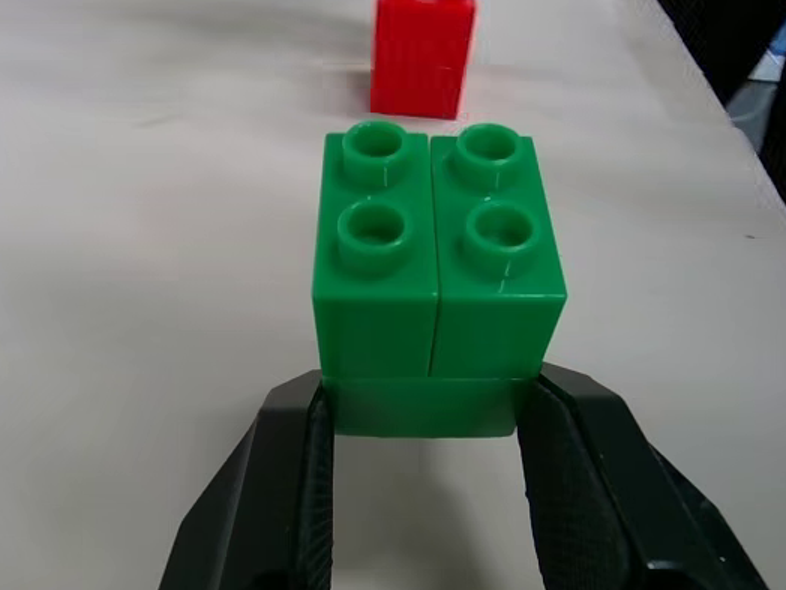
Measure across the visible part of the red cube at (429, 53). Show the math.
Real size ≈ 3.0 cm
Edges: (372, 50), (468, 56)
Size in pixels = √((468 − 372)² + (56 − 50)²) = 96 px
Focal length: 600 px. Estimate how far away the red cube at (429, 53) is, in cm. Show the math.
Depth = focal length × real size / size in pixels = 600 × 3.0 / 96 = 18.8 cm
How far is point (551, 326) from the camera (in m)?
0.081
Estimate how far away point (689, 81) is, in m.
0.232
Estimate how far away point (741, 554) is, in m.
0.062
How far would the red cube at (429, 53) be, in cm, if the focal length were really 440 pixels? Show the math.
Depth = focal length × real size / size in pixels = 440 × 3.0 / 96 = 13.8 cm
